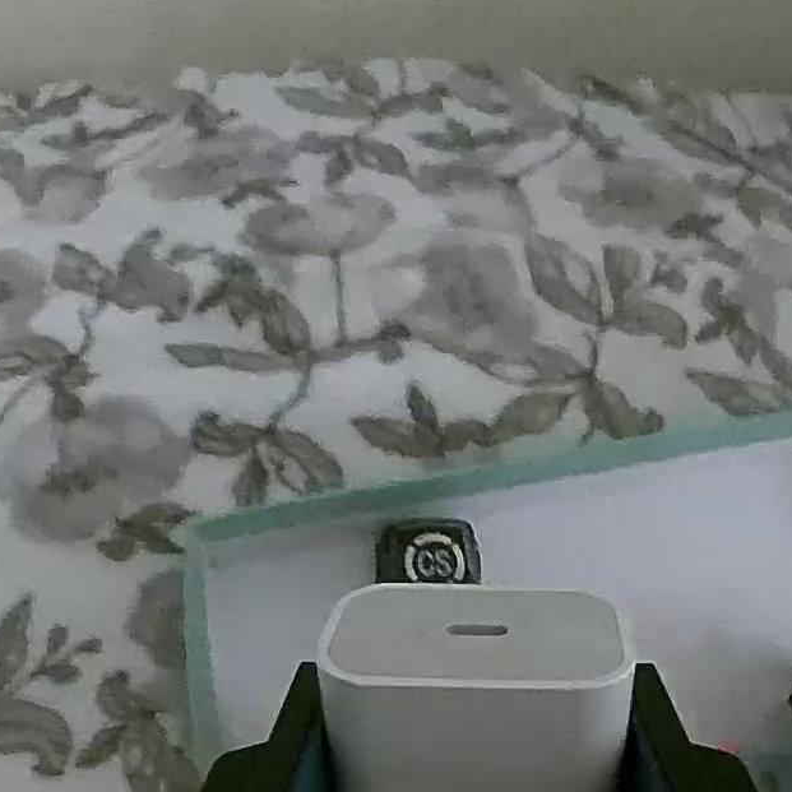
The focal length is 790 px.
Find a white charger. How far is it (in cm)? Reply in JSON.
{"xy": [476, 711], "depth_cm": 9.5}
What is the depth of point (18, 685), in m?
0.225
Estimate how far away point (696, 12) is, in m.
0.443
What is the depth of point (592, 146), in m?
0.394
